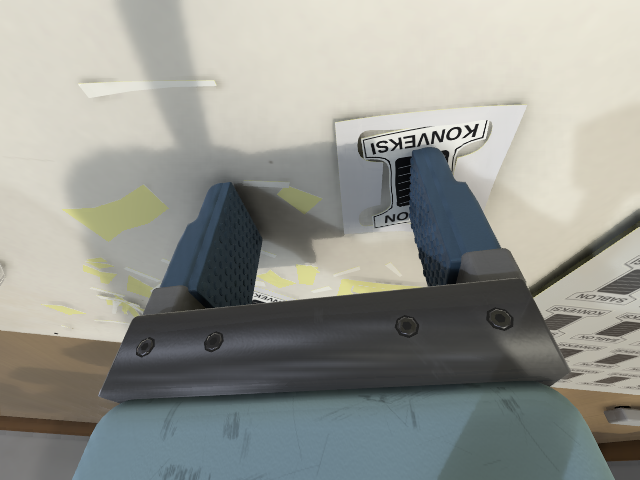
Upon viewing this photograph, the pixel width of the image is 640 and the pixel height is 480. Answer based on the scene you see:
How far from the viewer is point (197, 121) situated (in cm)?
10.7

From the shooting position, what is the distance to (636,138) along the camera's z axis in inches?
4.09

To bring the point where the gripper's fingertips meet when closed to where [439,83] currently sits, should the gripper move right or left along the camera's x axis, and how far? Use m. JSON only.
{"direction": "right", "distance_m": 0.035}

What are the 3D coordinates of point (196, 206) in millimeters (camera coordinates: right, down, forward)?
(-59, -16, 142)

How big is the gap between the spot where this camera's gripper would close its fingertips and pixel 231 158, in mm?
43

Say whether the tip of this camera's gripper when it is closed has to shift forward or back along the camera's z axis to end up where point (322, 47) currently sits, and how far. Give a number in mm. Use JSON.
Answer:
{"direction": "back", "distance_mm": 43}

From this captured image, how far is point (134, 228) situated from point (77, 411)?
6.260ft

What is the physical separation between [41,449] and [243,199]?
2554 mm

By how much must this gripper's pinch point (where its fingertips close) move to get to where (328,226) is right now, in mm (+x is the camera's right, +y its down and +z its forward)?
(2, 10, 18)

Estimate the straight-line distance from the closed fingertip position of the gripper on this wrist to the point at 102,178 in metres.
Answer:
0.100

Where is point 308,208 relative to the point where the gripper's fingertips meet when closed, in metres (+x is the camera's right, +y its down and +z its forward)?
(-0.008, 0.002, 0.008)

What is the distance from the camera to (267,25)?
0.273ft

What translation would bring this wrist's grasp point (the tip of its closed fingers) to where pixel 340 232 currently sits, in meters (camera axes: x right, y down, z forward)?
(0.008, 0.013, 0.021)

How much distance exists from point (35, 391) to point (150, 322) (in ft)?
5.031

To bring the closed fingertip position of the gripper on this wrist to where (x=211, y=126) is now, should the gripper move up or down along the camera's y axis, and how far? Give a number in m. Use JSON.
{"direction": "up", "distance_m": 0.025}

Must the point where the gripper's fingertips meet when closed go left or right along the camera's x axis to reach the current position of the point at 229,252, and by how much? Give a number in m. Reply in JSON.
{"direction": "left", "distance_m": 0.037}

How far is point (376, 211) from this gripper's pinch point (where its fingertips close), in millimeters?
25

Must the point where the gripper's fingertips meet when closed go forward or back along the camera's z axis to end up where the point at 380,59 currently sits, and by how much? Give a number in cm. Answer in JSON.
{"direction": "back", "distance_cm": 4.2}

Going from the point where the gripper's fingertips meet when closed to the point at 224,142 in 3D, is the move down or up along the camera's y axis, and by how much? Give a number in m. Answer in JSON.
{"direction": "up", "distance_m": 0.020}

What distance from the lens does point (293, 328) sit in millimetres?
66
